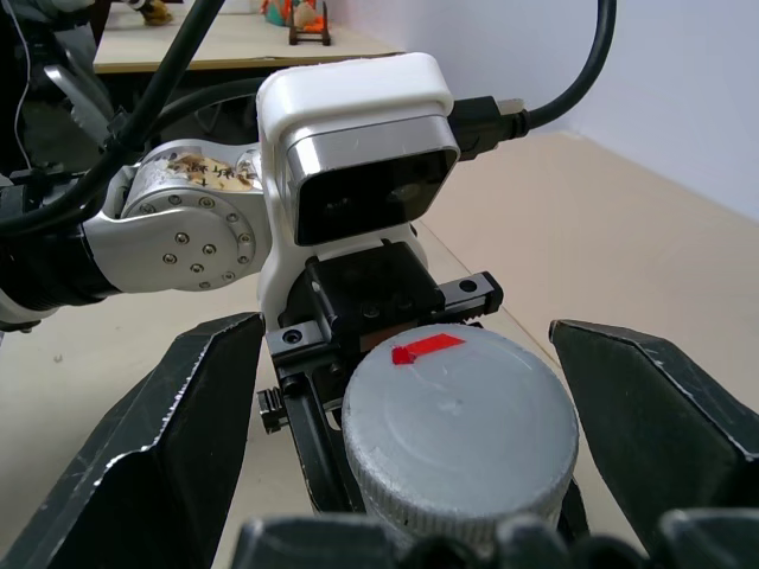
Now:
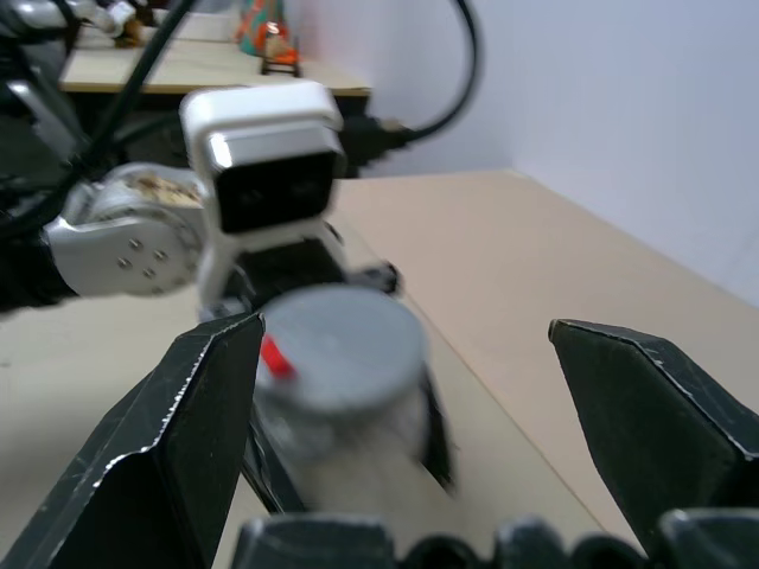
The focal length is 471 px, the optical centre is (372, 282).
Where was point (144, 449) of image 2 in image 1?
on the gripper
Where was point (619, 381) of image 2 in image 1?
on the gripper
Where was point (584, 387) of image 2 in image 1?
on the gripper
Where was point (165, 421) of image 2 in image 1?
on the gripper
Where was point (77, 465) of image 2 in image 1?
on the gripper
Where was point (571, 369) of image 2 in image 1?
on the gripper
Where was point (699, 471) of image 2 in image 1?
on the gripper
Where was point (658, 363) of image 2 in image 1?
on the gripper
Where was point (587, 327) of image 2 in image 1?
on the gripper
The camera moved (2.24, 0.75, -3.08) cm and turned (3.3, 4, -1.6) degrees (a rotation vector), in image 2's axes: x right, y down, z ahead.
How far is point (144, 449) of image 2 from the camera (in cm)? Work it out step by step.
In image 1: it moves with the camera, so can't triangulate
Estimated depth ≈ 5.7 cm
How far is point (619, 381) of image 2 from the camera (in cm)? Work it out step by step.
In image 1: it moves with the camera, so can't triangulate
Estimated depth ≈ 7.9 cm
